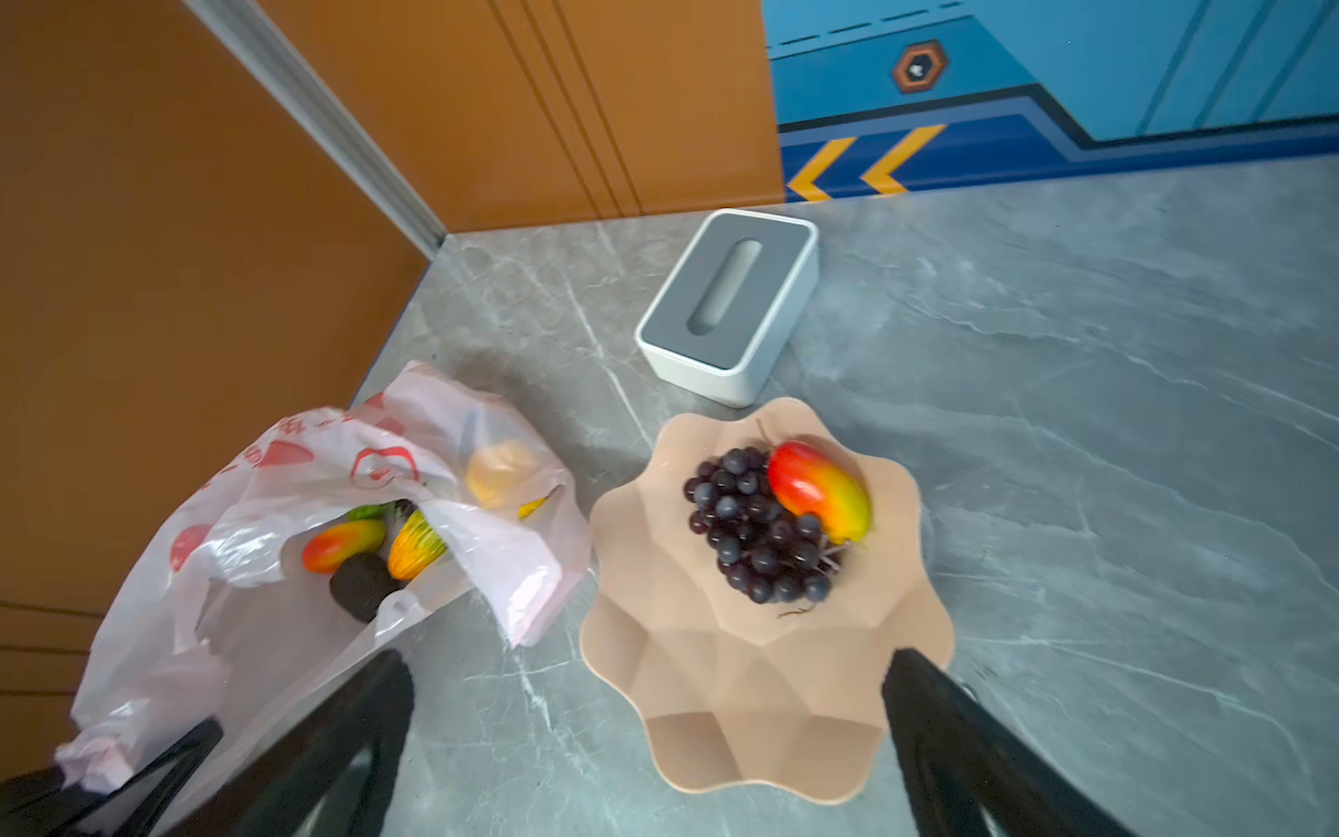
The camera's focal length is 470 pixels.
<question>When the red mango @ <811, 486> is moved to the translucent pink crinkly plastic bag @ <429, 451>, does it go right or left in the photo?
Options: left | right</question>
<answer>left</answer>
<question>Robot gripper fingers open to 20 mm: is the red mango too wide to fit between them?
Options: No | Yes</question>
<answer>Yes</answer>
